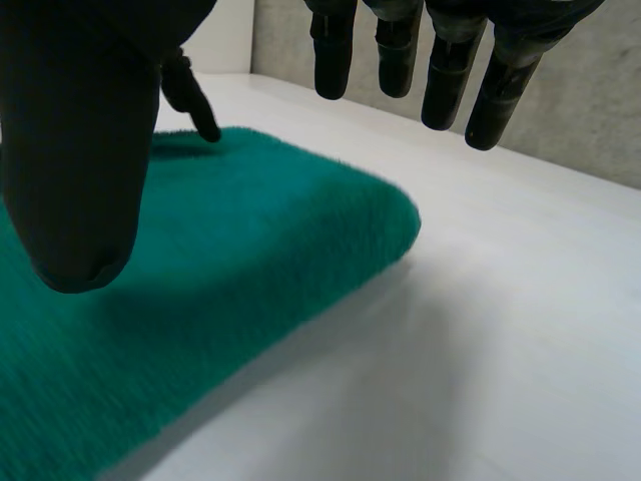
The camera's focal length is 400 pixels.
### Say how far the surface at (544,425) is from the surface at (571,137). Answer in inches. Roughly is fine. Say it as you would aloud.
Twenty-one inches

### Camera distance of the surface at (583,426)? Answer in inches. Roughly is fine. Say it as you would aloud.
Six inches

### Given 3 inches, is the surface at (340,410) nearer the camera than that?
No

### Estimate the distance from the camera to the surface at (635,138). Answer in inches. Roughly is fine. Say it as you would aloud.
Twenty inches

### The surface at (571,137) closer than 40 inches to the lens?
Yes

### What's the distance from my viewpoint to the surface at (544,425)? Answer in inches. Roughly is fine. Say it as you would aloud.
Six inches

